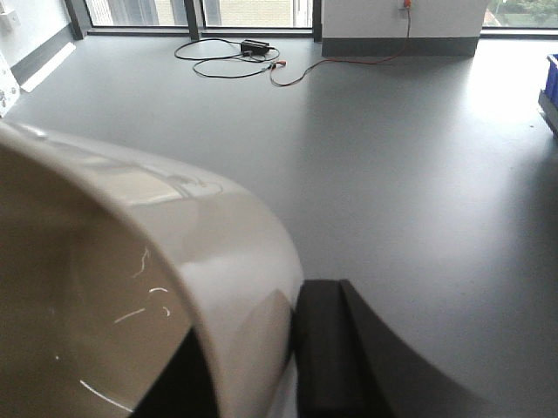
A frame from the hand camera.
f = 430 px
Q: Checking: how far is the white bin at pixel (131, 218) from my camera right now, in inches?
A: approximately 3 inches
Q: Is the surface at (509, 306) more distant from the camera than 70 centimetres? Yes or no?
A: yes
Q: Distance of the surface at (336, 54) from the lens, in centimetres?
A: approximately 253 centimetres
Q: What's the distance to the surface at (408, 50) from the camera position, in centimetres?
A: approximately 247 centimetres
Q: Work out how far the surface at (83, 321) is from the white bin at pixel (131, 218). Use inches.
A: approximately 4 inches
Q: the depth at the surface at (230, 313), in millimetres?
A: approximately 90 millimetres
